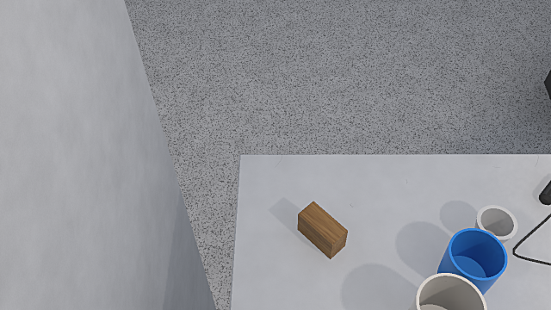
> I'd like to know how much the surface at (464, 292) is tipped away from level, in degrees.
90°
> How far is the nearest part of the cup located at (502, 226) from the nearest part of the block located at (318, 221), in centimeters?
14.9 cm
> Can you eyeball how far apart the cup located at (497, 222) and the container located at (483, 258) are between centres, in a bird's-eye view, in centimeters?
6.0 cm
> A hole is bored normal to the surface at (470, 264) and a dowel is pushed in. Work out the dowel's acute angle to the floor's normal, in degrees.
1°
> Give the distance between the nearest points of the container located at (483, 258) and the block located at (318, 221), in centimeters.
11.0 cm
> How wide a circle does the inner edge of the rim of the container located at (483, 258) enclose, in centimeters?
5.6 cm
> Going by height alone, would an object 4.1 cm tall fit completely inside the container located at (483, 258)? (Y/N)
Y
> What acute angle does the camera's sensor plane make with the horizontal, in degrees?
37°
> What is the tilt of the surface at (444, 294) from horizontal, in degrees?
90°
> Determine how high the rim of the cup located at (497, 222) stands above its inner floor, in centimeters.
3.9 cm
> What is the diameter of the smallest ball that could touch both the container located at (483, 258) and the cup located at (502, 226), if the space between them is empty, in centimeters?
0.6 cm
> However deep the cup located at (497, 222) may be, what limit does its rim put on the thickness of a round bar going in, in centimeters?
3.7 cm
